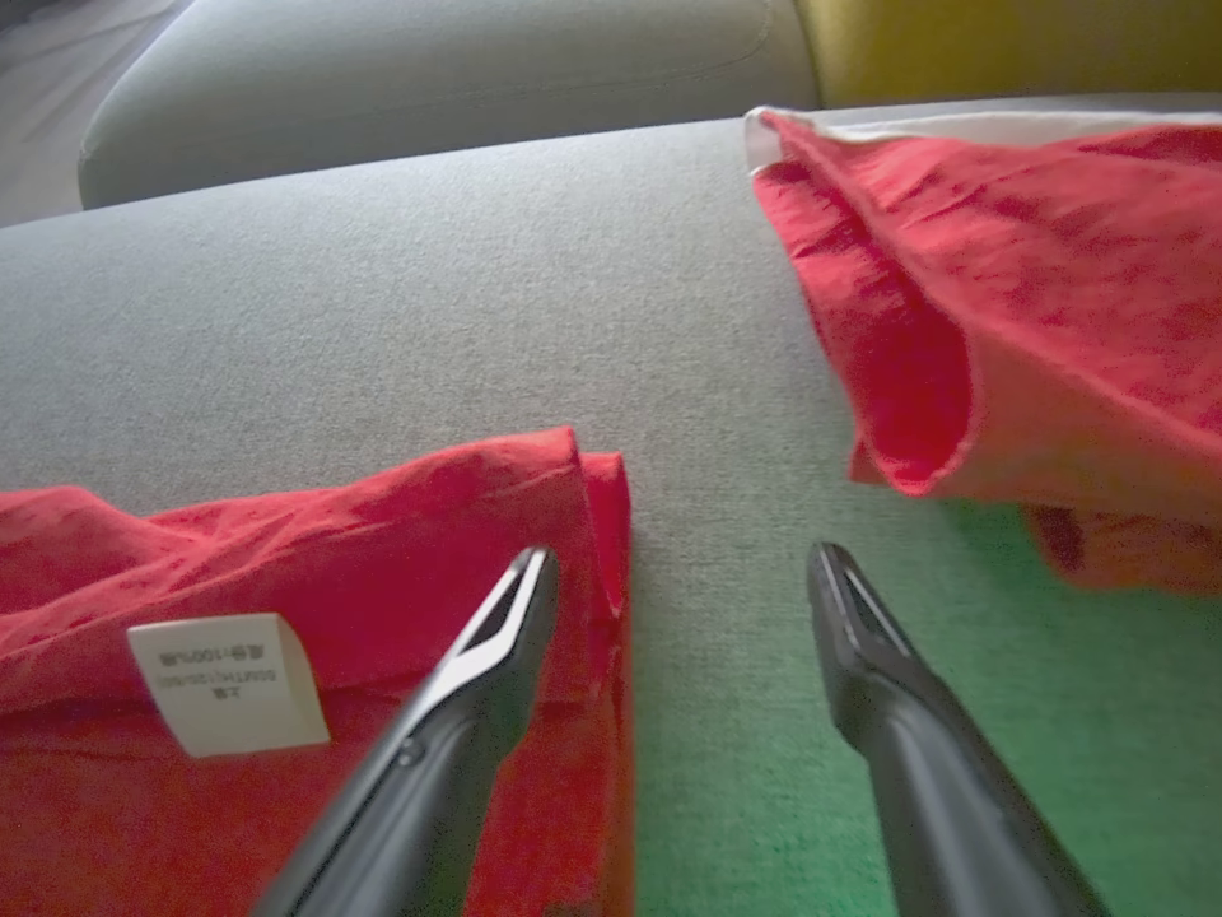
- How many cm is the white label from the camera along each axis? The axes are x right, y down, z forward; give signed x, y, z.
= (-7.8, 2.8, 10.9)
